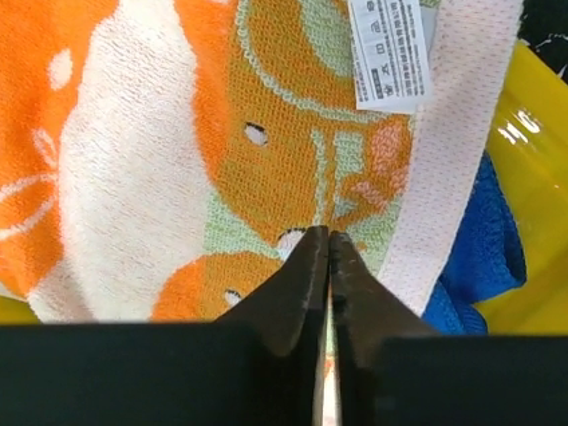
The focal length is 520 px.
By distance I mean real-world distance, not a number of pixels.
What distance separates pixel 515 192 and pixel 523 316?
0.051 m

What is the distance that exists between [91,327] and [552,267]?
0.207 m

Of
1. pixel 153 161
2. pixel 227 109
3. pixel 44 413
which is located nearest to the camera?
pixel 44 413

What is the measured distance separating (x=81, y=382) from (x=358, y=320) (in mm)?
55

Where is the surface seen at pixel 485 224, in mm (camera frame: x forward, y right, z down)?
(179, 71, 4)

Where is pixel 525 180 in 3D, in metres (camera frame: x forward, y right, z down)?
(0.198, 0.096, -0.013)

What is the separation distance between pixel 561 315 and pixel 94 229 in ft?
0.580

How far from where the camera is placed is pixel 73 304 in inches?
8.14

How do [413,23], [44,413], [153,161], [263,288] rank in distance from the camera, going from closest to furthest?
1. [44,413]
2. [263,288]
3. [413,23]
4. [153,161]

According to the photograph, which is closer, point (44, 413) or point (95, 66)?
point (44, 413)

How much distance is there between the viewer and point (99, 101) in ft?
0.605

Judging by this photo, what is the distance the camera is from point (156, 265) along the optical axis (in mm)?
190

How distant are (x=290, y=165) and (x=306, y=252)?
38 millimetres

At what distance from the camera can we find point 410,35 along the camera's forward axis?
130 millimetres

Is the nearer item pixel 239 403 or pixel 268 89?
pixel 239 403

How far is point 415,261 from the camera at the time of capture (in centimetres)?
16.1

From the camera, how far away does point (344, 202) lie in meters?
0.154

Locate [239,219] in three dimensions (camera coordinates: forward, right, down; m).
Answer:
(0.168, -0.014, 0.002)

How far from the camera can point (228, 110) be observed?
153mm

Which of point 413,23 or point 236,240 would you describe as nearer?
point 413,23

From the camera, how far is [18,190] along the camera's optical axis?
8.05 inches

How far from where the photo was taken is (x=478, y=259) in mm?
181

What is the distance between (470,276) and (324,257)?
87mm
